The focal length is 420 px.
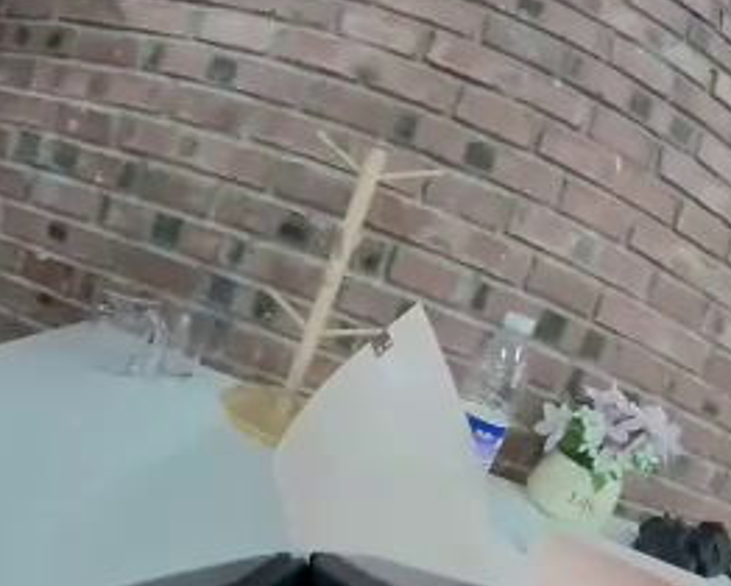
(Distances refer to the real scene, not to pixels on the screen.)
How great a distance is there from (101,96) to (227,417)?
0.495 m

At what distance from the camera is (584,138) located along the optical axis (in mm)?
560

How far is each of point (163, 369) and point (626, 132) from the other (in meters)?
0.706

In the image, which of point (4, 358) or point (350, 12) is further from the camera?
point (350, 12)

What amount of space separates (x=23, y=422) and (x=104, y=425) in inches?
2.97

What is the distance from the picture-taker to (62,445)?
28.3cm

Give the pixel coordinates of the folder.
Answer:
(389, 447)

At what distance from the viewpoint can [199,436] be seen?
38.9cm

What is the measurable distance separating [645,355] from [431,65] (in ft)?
1.696

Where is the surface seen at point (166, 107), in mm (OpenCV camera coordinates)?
(-267, -266, 531)

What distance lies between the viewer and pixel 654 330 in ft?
1.941

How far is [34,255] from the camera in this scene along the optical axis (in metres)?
0.538

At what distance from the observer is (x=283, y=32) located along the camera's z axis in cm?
52.9

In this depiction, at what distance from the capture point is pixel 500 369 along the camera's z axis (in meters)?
0.440

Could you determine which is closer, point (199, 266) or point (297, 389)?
point (297, 389)

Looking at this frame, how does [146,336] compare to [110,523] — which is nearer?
[110,523]

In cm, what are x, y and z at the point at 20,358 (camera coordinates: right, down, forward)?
(-38.2, 6.3, 37.3)

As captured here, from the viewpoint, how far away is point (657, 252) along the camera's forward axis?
1.902 feet
